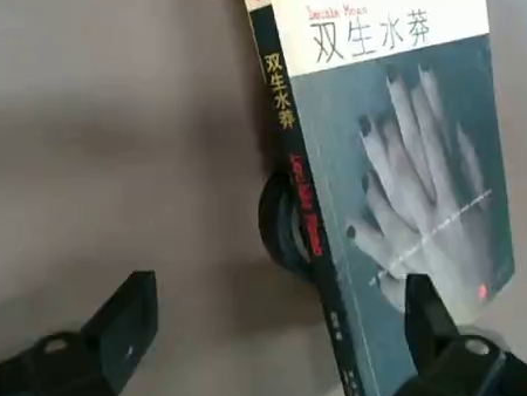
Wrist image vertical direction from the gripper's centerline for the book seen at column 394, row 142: up
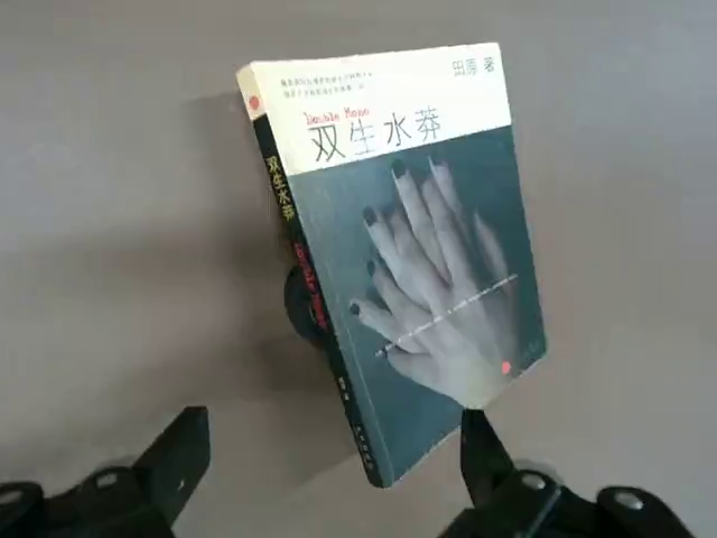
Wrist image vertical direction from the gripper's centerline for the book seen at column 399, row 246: up
